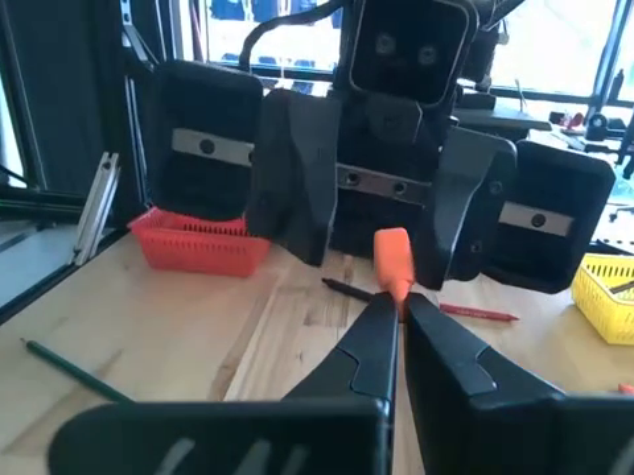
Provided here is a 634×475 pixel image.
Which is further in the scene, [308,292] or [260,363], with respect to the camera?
[308,292]

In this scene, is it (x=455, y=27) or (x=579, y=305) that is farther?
(x=579, y=305)

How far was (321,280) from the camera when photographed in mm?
509

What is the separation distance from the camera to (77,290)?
47.4 centimetres

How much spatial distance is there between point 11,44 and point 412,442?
9.427ft

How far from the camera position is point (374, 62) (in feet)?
0.540

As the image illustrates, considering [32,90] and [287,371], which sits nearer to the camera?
[287,371]

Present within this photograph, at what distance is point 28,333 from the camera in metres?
0.406

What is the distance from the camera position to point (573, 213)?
0.483 ft

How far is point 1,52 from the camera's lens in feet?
7.912

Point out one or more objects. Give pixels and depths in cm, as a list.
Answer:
- small orange-red eraser (388,257): 11.2 cm

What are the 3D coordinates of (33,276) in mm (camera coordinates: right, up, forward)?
(-308, -43, 500)

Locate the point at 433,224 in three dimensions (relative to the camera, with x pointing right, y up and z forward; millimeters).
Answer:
(36, 4, 128)

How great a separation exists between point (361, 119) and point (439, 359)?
4.78 inches

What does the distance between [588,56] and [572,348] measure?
3542 mm

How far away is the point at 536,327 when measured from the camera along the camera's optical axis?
43.0 cm

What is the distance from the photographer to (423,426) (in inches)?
3.11

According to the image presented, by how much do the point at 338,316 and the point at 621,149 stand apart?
83.98 inches
